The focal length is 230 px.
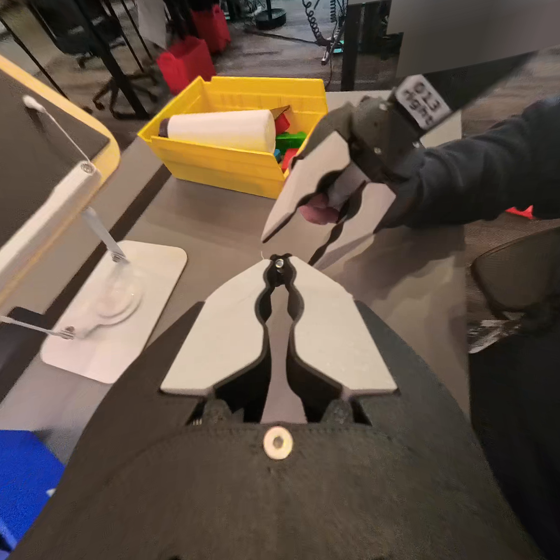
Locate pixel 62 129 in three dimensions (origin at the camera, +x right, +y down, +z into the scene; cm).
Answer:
(-23.1, -15.9, 24.9)

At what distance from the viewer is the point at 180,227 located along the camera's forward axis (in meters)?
0.442

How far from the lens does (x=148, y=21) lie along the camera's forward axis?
98.11 inches

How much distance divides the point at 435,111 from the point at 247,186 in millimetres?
317

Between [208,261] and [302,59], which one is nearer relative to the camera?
[208,261]

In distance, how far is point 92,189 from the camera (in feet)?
0.888

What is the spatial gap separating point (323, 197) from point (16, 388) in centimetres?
49.3

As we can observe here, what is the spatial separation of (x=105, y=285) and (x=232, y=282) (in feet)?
1.284

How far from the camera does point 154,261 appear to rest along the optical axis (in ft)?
1.335

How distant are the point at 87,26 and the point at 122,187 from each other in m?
2.136

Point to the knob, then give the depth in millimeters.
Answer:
[279, 264], 130 millimeters

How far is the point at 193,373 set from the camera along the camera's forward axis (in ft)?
0.219

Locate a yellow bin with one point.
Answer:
(212, 169)

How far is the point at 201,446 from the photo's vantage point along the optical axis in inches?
1.91

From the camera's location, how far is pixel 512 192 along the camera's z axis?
0.987ft

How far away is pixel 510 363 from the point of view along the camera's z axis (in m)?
0.242

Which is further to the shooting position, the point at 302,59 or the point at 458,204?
the point at 302,59

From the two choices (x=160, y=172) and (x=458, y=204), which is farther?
(x=160, y=172)

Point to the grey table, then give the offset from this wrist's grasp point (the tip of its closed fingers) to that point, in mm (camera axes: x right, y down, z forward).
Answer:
[212,218], offset (-127, -105, 297)

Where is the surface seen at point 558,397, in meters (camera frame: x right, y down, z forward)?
(0.231, 0.097, 0.194)
